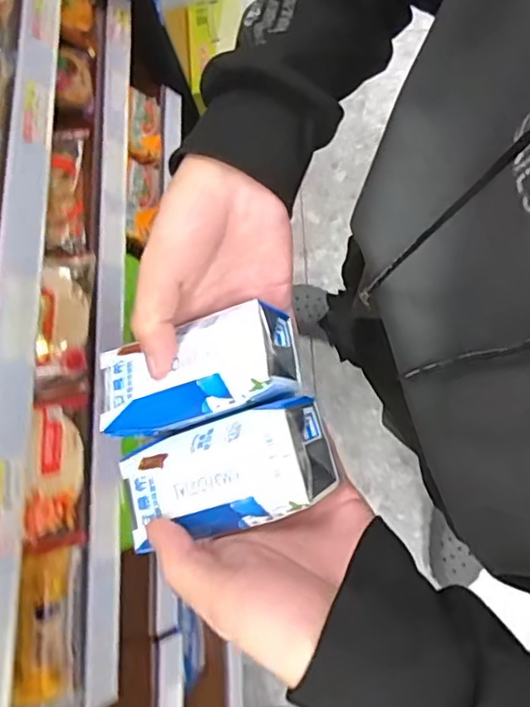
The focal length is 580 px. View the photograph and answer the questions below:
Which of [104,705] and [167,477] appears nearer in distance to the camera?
[167,477]

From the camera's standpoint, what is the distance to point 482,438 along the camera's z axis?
342 millimetres

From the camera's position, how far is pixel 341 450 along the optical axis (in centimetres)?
146.6

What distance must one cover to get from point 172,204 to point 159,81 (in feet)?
2.980

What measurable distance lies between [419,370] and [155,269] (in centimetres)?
18.0

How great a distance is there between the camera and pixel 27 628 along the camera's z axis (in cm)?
65.8

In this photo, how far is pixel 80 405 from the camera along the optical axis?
73.3 centimetres

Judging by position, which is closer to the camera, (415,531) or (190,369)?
(190,369)

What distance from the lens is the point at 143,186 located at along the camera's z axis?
996 mm

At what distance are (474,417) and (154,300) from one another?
0.192 meters

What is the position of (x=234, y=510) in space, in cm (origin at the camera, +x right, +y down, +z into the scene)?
(-1.0, 6.7, 31.0)

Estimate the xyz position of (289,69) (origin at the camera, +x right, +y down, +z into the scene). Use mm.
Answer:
(14, -157, 293)

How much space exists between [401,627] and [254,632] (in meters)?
0.061

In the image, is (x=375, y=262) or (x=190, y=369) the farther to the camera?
(x=375, y=262)

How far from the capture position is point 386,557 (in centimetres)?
30.2

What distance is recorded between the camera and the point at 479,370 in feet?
1.059

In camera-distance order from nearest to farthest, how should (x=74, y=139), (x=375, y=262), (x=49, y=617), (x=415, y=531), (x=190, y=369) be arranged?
(x=190, y=369) < (x=375, y=262) < (x=49, y=617) < (x=74, y=139) < (x=415, y=531)

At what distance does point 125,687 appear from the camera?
0.768 m

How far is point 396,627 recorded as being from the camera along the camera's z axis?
27.4 cm

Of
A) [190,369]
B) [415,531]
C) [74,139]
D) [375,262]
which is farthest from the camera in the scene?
[415,531]

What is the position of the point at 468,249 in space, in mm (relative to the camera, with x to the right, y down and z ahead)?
(113, -59, 305)

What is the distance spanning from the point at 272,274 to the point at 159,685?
754 mm

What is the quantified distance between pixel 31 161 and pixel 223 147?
36.1cm
